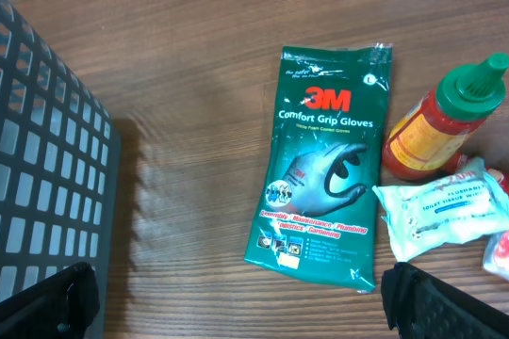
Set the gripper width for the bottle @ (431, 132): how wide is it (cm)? Around 4.6 cm
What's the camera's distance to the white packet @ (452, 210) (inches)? Around 11.8 in
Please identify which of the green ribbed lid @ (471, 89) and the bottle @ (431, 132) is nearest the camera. The green ribbed lid
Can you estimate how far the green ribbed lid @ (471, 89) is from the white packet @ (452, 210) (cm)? Around 14.0 cm
